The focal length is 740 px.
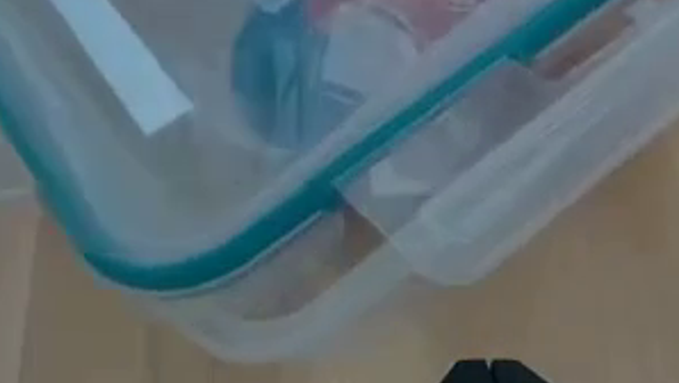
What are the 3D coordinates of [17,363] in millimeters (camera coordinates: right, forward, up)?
(-102, 242, -55)

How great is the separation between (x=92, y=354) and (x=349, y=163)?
0.434 feet

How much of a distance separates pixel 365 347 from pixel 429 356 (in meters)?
0.020

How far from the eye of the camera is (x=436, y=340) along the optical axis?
0.215 meters

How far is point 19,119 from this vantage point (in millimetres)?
179

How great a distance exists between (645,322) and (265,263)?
4.62 inches

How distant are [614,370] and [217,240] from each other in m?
0.119

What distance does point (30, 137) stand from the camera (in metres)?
0.174

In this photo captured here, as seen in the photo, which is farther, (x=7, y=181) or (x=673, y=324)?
(x=7, y=181)

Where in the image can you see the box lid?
(281,46)

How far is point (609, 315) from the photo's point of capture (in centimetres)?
20.6

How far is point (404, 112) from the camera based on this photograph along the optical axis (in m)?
0.151

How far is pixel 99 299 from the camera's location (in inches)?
9.76

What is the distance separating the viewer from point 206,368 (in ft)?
0.744

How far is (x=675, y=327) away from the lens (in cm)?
20.0

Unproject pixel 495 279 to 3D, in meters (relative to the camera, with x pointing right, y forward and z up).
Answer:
(0.048, 0.221, -0.027)
